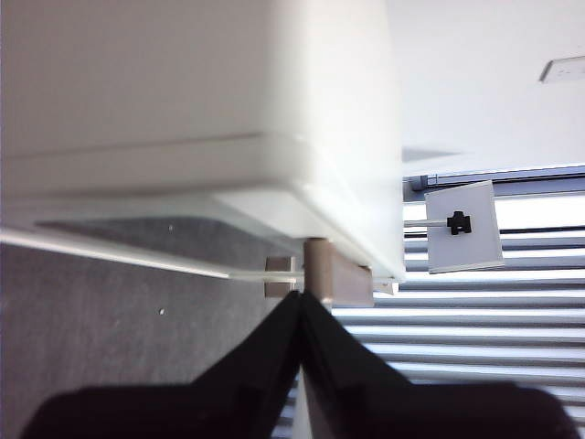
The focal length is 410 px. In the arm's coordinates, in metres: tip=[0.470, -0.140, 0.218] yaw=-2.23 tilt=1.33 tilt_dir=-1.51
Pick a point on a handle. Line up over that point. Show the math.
Handle: at (334, 275)
Going straight down, the gripper lands: left of the image
Error right in the image ≈ 0.051 m
Error up in the image ≈ 0.024 m
Image right, in the arm's axes = (cos(yaw), sin(yaw)) = (cos(-2.23), sin(-2.23)) = (-0.612, -0.790)
Image up, in the arm's axes = (-sin(yaw), cos(yaw)) = (0.790, -0.612)
Move = error right × image right + error up × image up = 0.051 × (-0.612, -0.790) + 0.024 × (0.790, -0.612) = (-0.012, -0.055) m
Goal = tip + move = (0.470, -0.140) + (-0.012, -0.055) = (0.458, -0.195) m
Distance to move = √((-0.012)² + (-0.055)²) = 0.056 m
Already lined up (within 0.02 m)? 0.056 ≥ 0.02, so no
